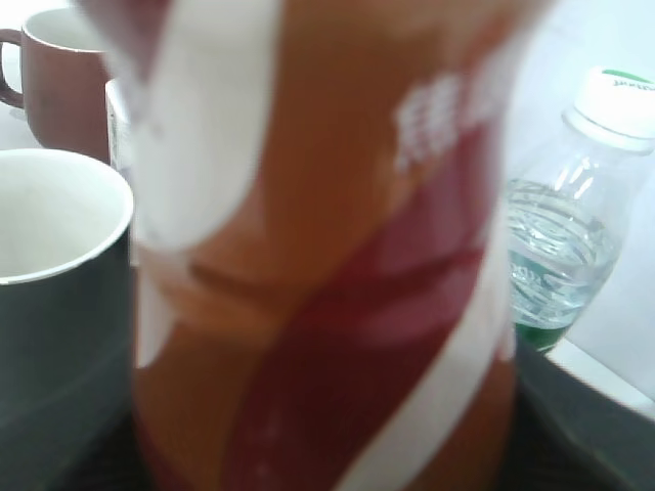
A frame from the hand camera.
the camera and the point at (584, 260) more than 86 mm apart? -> Yes.
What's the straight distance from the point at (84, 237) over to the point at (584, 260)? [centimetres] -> About 20.2 cm.
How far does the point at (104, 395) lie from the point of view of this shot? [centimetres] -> About 7.7 cm.
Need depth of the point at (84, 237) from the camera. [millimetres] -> About 208 mm.
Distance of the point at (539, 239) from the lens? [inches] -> About 7.9 in.
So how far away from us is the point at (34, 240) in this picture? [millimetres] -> About 212 mm.
